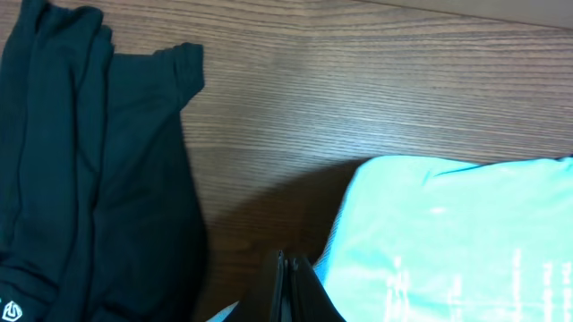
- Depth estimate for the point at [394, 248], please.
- 11.4 inches
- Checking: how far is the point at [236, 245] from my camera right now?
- 11.3 inches
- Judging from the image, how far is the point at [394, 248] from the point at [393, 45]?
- 8.1 inches
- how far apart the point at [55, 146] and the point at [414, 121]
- 13.6 inches
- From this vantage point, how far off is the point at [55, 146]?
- 10.5 inches
